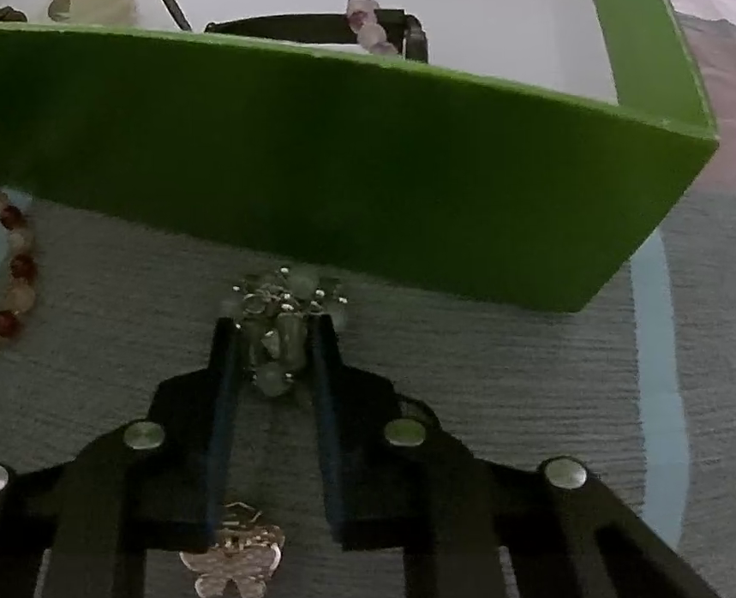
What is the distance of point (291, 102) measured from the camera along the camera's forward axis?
88 millimetres

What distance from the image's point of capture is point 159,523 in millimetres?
66

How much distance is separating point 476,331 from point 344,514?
7.9 cm

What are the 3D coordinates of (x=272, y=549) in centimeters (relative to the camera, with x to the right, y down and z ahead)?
(-1.8, 5.4, 10.2)

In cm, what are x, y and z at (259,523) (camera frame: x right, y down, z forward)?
(-2.3, 5.4, 11.6)

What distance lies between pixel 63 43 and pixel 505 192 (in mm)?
92

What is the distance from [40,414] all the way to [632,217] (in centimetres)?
15.0

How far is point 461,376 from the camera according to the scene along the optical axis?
136 mm

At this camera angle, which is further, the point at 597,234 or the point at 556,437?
the point at 556,437

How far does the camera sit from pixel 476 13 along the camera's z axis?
0.196 m

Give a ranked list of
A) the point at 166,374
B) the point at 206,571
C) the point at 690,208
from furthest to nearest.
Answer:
the point at 690,208
the point at 166,374
the point at 206,571

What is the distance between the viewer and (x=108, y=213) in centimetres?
14.5

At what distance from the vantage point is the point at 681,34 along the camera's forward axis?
0.088 m

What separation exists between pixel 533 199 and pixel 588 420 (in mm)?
68

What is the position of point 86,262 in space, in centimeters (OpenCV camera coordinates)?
(-8.2, -0.9, 14.0)

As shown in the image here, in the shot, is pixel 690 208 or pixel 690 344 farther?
pixel 690 208

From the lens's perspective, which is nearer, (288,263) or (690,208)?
(288,263)

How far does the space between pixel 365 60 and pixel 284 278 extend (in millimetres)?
71

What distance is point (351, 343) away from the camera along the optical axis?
137mm

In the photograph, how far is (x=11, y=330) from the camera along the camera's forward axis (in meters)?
0.127

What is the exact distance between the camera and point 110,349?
13.0 centimetres

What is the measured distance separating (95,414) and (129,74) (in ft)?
0.283

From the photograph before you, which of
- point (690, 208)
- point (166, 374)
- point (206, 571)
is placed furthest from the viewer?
point (690, 208)
